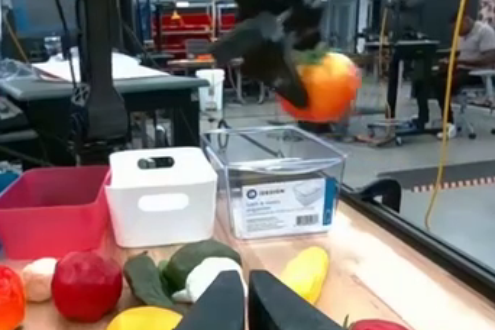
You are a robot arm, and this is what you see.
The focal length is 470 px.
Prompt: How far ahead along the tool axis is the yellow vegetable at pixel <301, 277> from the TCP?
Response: ~28.7 centimeters

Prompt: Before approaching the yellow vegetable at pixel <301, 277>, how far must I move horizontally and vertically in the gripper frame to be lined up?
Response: right: 8.2 centimeters, then down: 15.1 centimeters

